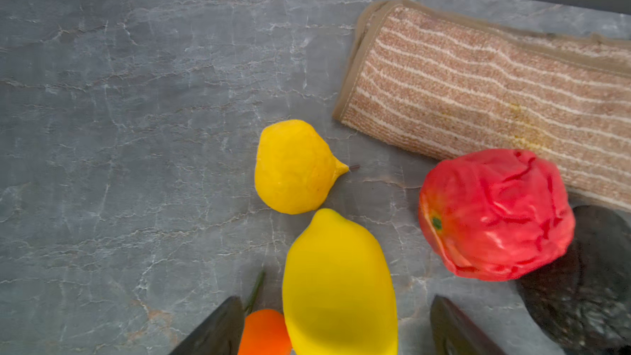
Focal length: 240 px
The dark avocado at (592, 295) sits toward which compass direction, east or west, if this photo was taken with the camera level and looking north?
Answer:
east
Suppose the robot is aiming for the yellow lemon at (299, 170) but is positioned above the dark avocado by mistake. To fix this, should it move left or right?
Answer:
left
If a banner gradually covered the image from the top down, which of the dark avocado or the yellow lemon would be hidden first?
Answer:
the yellow lemon
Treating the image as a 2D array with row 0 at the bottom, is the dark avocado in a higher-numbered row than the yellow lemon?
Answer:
no
